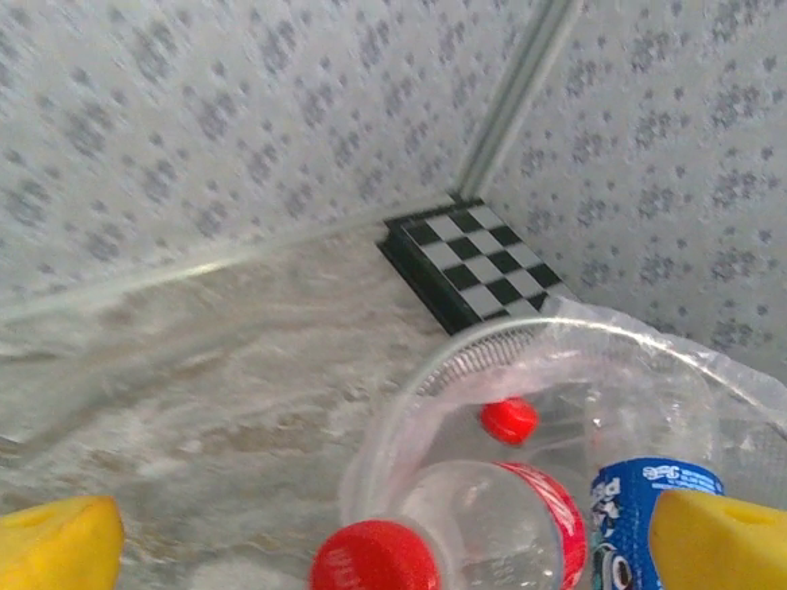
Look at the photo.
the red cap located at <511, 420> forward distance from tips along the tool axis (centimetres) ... 16.9
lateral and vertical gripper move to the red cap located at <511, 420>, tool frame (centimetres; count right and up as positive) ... +7.1, -10.0
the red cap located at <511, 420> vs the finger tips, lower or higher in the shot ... higher
